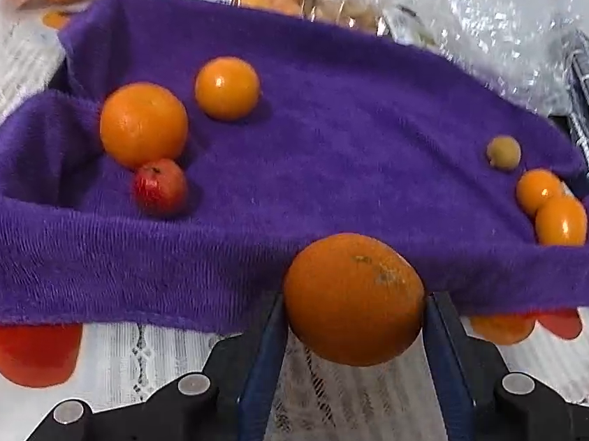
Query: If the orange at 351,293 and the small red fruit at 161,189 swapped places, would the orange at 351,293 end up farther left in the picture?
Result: Yes
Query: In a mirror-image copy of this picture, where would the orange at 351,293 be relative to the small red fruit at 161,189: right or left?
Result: Left
